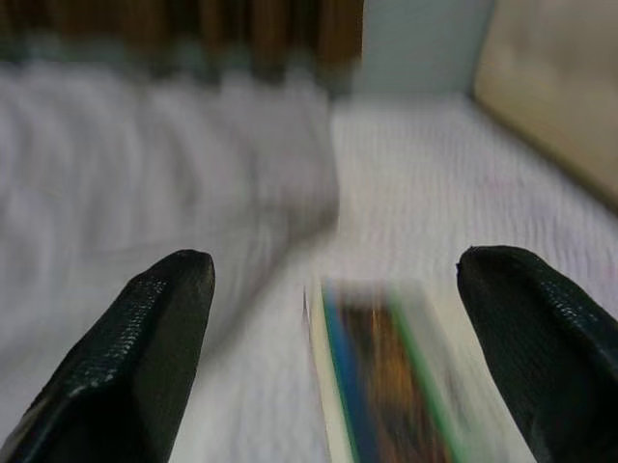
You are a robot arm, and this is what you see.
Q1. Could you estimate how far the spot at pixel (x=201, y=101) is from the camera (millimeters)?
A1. 853mm

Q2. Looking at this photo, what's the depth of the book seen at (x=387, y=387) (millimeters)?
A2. 346mm

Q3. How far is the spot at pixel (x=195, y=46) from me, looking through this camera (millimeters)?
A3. 912mm

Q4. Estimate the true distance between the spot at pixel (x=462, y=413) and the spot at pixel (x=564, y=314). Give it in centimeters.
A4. 31.3cm

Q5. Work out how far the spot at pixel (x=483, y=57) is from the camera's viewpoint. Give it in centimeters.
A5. 94.0cm

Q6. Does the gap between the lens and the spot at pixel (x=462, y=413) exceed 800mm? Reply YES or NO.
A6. NO

